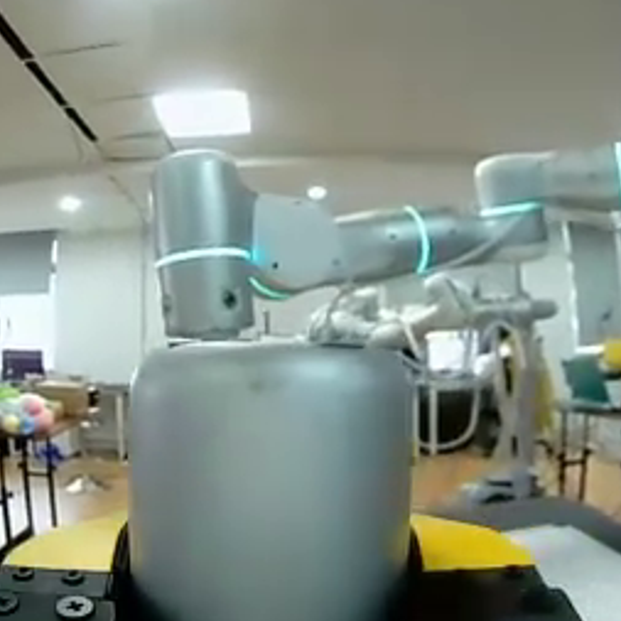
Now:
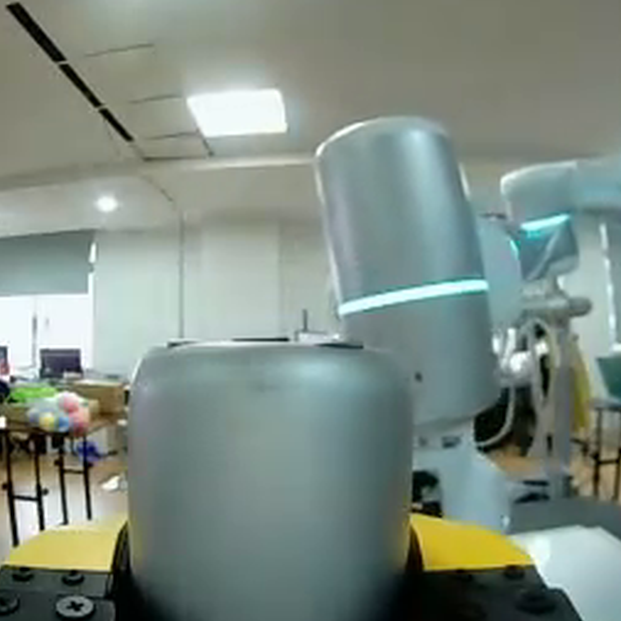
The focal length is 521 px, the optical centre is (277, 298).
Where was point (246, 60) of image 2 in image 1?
[213, 60]
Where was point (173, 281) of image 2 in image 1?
[134, 282]
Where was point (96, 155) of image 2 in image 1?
[60, 155]
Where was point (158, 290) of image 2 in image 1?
[119, 291]
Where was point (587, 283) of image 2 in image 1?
[551, 286]
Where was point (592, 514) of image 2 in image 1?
[562, 513]
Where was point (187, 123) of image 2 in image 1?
[152, 124]
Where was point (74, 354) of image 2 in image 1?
[36, 355]
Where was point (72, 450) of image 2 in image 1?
[35, 452]
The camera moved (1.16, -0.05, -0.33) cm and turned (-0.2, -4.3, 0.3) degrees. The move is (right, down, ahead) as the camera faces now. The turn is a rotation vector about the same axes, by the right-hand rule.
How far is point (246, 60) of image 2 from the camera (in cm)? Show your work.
Same point in image 1: (213, 60)
Lens distortion: too large to triangulate
Estimated depth: about 271.0 cm
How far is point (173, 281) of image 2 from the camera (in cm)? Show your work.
Same point in image 1: (134, 282)
Lens distortion: small
Corrected for the turn = (134, 282) rotated by (0.2, 4.3, -0.3) degrees = (175, 281)
Parallax in x = 175 - 173 = 2 px, too small to triangulate
Estimated depth: about 501.4 cm
